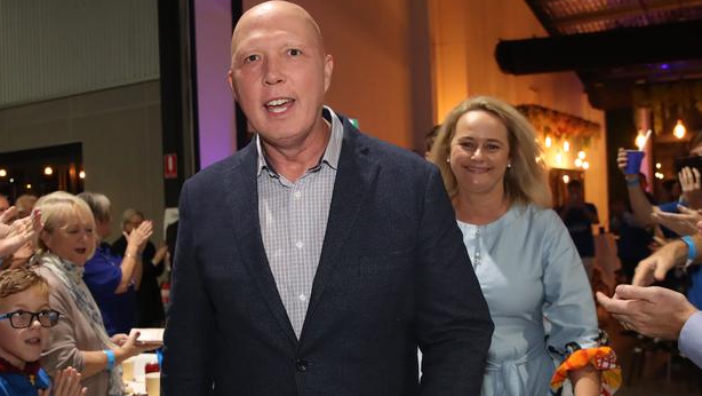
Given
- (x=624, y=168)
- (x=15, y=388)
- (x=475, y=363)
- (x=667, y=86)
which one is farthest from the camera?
(x=667, y=86)

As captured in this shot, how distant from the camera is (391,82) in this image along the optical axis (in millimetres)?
9218

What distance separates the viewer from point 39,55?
939cm

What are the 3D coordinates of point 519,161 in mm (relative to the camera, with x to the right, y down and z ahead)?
(547, -117, 2397)

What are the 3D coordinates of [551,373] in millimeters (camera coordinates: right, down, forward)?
(593, 519, 2185)

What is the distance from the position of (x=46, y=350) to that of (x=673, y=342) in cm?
492

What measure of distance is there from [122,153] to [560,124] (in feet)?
26.6

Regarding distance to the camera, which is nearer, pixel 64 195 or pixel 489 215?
pixel 489 215

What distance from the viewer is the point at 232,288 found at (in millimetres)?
1398

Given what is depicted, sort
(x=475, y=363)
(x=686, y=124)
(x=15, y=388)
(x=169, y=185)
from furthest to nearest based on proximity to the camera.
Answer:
(x=686, y=124) → (x=169, y=185) → (x=15, y=388) → (x=475, y=363)

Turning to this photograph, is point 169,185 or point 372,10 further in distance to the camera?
point 372,10

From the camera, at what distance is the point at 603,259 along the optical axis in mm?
10100

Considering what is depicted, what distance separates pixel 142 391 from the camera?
9.85 feet

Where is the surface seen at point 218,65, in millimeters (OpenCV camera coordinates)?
(-1111, -1111, 6213)

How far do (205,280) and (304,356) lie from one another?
0.26 metres

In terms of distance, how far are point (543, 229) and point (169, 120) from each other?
14.7ft

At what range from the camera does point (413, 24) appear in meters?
9.70

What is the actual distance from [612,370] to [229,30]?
5001 millimetres

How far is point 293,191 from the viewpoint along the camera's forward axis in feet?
4.90

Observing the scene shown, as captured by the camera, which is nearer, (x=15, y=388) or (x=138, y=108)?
(x=15, y=388)

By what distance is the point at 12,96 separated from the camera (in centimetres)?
970

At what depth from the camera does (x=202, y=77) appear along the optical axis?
6.06 metres

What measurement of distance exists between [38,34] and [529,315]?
28.7 ft
